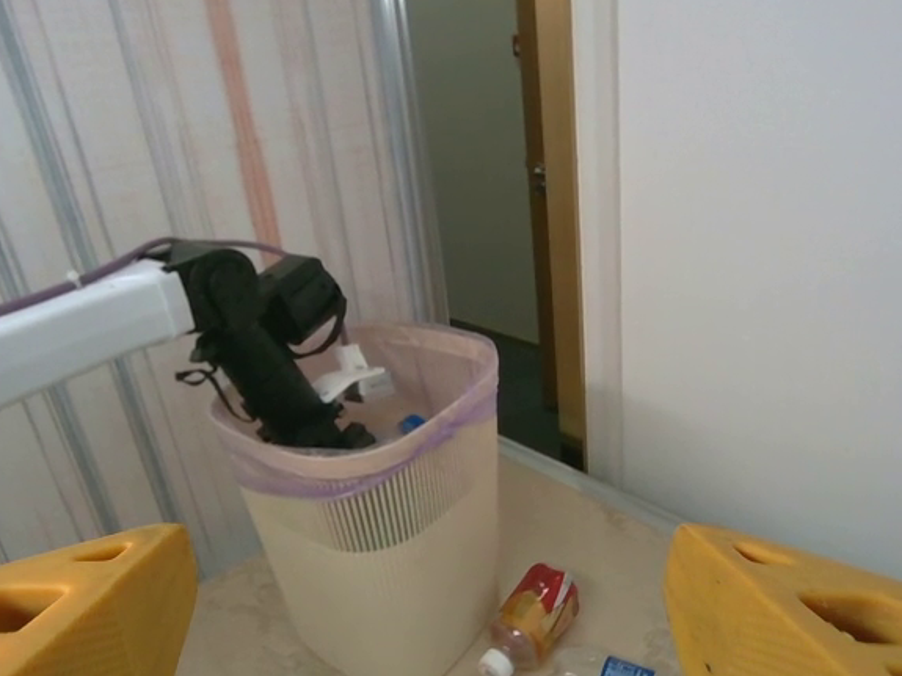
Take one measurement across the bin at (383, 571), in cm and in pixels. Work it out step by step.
True size ≈ 24.9 cm
Opposite edges: (268, 557), (498, 466)
Size in the image = sqrt((498 - 268)^2 + (557 - 466)^2) = 247 px
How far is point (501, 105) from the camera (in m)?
2.594
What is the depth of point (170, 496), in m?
0.818
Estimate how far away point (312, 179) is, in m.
0.855
